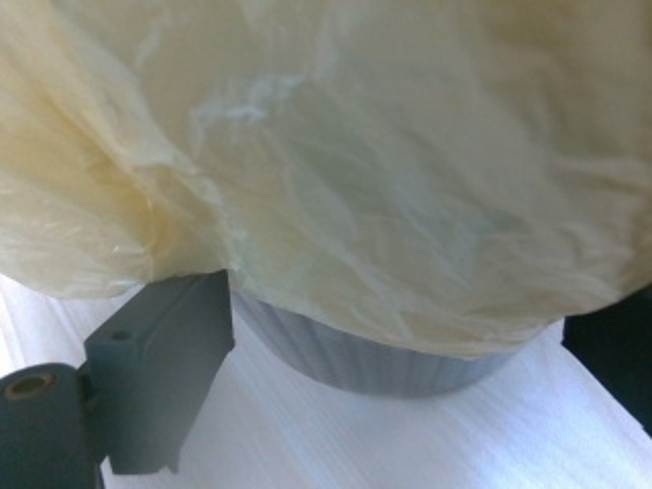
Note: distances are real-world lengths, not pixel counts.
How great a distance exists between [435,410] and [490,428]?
0.02 meters

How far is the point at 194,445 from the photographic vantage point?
0.20m

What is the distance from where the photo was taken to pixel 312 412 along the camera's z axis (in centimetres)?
19.7

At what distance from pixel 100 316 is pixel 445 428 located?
0.18 m

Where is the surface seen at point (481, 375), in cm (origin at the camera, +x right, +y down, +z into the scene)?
(6.9, 5.9, 19.2)

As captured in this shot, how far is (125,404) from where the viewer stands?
67mm

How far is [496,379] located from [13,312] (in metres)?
0.25

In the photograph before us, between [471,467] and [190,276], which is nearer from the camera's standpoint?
[190,276]

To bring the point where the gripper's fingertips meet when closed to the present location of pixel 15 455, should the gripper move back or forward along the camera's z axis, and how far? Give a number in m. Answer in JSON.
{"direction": "back", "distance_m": 0.059}

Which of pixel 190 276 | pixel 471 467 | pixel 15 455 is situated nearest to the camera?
pixel 15 455

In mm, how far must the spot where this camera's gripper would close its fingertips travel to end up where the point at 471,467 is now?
115

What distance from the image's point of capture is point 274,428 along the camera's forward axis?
0.20 meters

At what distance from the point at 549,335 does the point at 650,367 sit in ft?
0.47

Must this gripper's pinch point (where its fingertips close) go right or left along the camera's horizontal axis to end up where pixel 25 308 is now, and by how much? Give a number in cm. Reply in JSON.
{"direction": "left", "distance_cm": 17.8}

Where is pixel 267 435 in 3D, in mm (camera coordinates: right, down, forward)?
(-25, 83, 195)

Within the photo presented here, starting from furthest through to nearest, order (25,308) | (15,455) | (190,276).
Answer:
1. (25,308)
2. (190,276)
3. (15,455)

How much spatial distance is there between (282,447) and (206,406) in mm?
40

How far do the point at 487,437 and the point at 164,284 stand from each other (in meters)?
0.16

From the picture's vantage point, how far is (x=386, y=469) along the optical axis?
0.591 ft

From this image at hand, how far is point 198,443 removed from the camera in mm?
197

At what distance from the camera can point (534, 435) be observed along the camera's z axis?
179 millimetres

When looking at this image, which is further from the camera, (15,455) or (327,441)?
(327,441)

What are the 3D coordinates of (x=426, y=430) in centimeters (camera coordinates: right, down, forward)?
(4.3, 8.0, 18.6)

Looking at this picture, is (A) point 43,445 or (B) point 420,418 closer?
(A) point 43,445

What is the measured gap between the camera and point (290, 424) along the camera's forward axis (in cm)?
19.5

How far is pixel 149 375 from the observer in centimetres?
6.7

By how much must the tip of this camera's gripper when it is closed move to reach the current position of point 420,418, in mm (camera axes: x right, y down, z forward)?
(24, 69, 78)
